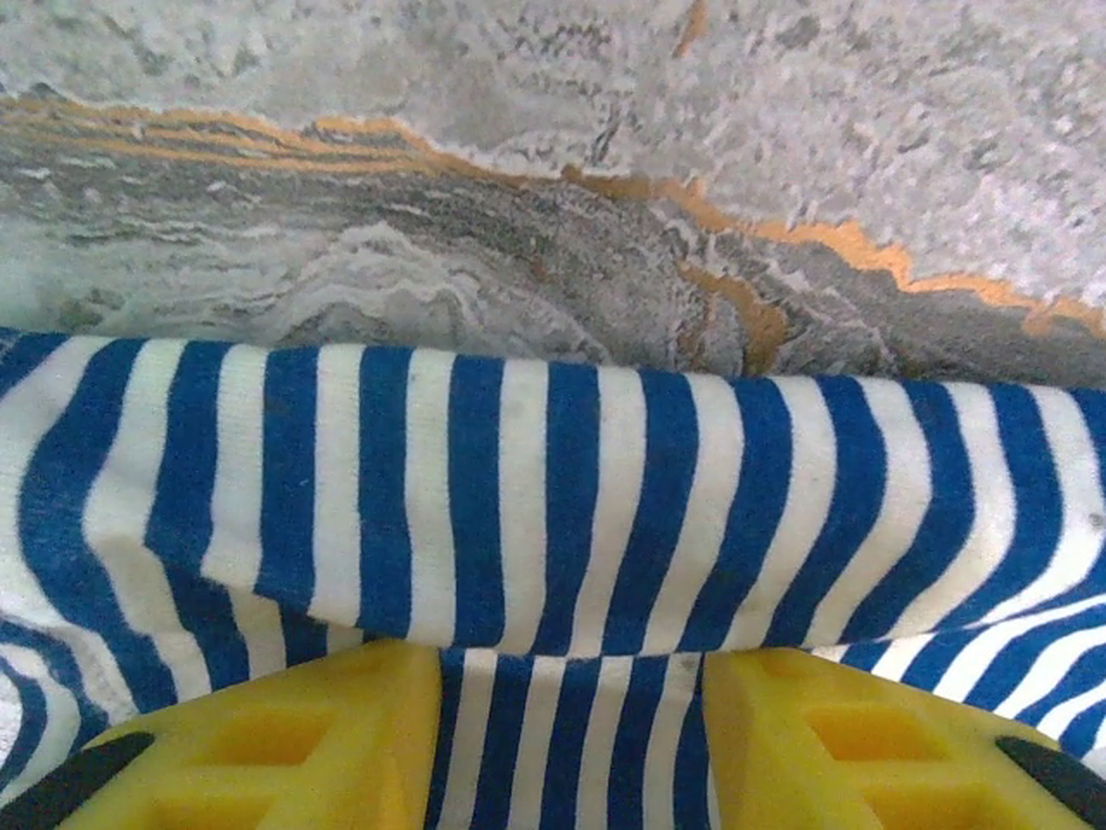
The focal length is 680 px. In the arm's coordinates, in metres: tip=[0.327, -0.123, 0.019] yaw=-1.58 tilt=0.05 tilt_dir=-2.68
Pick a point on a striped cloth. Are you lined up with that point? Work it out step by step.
Striped cloth: at (228, 514)
Where the gripper would land: (571, 671)
Gap right in the image ≈ -0.033 m
Gap up in the image ≈ 0.036 m
Image right, in the arm's axes = (cos(yaw), sin(yaw)) = (cos(-1.58), sin(-1.58)) = (-0.009, -1.000)
Image up, in the arm's axes = (-sin(yaw), cos(yaw)) = (1.000, -0.009)
Move = gap right · image right + gap up · image up = -0.033 · (-0.009, -1.000) + 0.036 · (1.000, -0.009) = (0.036, 0.033) m
Target = tip + move = (0.327, -0.123) + (0.036, 0.033) = (0.363, -0.090) m
Distance to move = √(0.036² + 0.033²) = 0.049 m
Lined up (within 0.02 m)? 0.049 ≥ 0.02, so no
